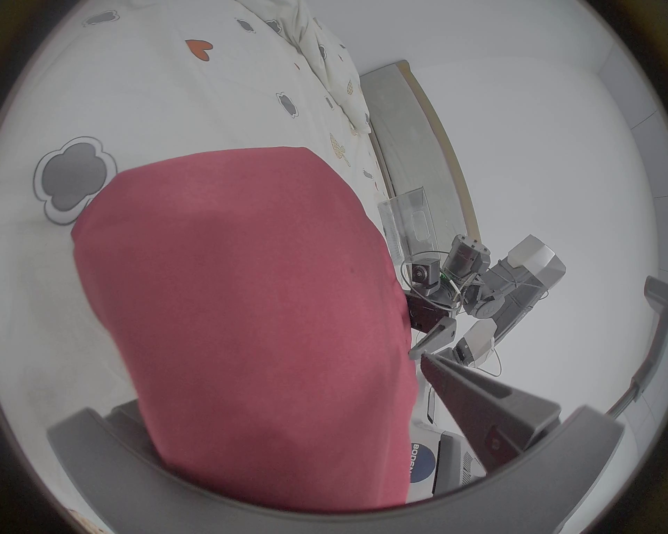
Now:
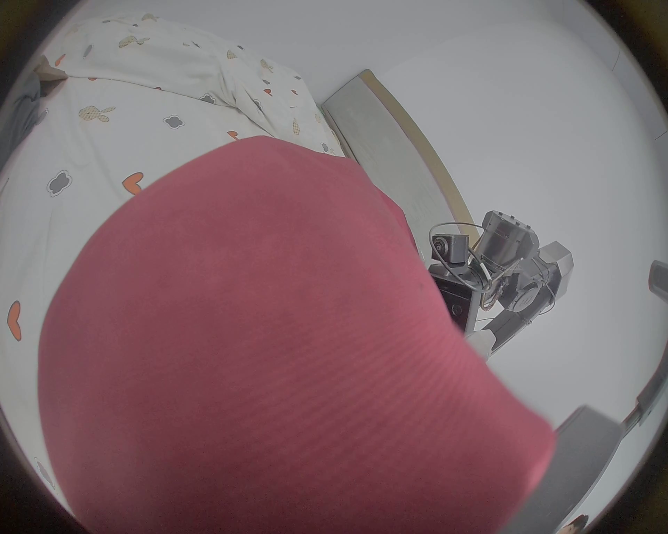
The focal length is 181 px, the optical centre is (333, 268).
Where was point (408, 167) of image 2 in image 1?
[430, 161]
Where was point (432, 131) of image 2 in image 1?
[455, 134]
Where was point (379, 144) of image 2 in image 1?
[405, 133]
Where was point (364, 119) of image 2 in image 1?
[394, 106]
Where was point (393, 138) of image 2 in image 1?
[420, 131]
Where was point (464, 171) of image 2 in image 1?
[478, 178]
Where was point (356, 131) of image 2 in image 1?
[383, 115]
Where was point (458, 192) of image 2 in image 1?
[470, 195]
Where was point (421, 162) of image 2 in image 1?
[443, 160]
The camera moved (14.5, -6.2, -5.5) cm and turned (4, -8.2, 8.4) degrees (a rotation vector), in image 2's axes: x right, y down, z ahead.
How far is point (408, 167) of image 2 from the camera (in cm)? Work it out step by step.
Match in image 1: (430, 161)
Lens distortion: too large to triangulate
Depth by eye ≈ 78.0 cm
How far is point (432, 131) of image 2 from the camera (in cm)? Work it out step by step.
Match in image 1: (455, 134)
Lens distortion: too large to triangulate
Depth by eye ≈ 78.7 cm
